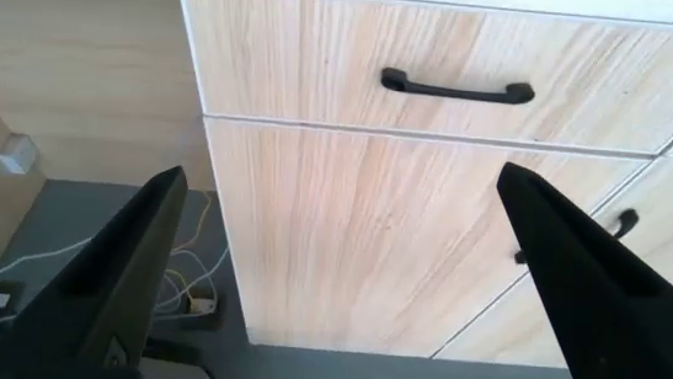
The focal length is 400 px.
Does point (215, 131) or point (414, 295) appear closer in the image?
point (215, 131)

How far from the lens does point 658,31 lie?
0.32m

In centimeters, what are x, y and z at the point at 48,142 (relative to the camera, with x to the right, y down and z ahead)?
(-89.7, -14.8, 122.2)

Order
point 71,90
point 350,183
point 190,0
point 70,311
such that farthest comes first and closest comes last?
point 71,90 > point 350,183 > point 190,0 > point 70,311

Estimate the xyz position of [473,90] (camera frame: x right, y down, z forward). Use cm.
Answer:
(12.1, -8.7, 36.7)

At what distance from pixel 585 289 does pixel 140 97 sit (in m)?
1.16

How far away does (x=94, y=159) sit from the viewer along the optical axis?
1.28 meters

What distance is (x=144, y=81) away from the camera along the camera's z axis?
3.343 feet

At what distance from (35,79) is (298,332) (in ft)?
3.10

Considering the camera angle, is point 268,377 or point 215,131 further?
point 268,377

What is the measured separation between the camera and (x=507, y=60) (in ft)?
1.11

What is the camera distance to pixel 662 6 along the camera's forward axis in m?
0.30

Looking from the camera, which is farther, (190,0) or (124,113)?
(124,113)

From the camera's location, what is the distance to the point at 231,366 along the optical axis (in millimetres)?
1070

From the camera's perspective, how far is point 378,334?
1.08 meters

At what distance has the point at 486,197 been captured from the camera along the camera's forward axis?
52.3 centimetres

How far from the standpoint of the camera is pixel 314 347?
1.12 meters

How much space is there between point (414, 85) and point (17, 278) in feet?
4.08

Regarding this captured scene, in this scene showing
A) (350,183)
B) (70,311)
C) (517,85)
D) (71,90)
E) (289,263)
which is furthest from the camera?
(71,90)

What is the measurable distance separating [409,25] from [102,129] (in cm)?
114.0

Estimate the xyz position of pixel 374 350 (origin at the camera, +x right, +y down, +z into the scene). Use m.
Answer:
(0.115, 0.486, 1.228)

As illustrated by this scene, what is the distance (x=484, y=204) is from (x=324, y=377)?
763 millimetres

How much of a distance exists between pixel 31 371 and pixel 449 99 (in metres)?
0.36
